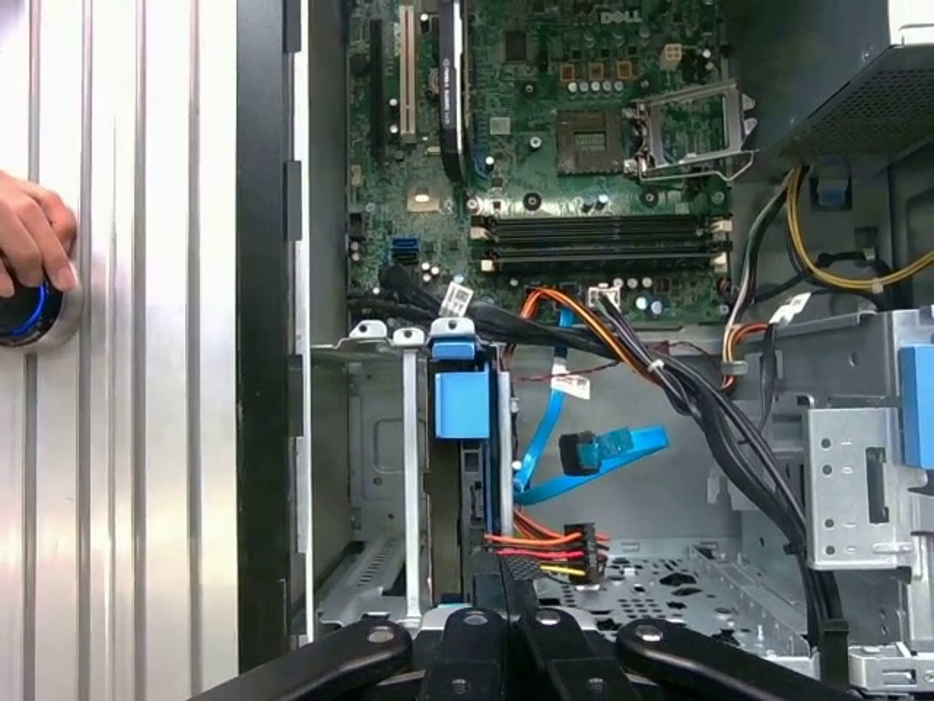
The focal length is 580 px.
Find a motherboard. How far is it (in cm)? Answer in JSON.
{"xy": [543, 142], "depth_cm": 37.6}
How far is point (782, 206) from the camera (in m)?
0.369
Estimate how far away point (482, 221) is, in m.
0.354
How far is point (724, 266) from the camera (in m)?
0.365
